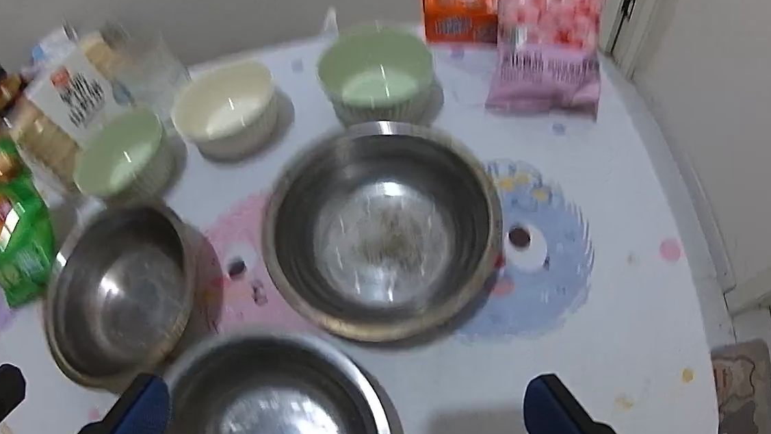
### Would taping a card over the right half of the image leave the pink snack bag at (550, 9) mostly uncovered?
No.

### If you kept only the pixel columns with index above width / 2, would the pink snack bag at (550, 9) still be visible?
Yes.

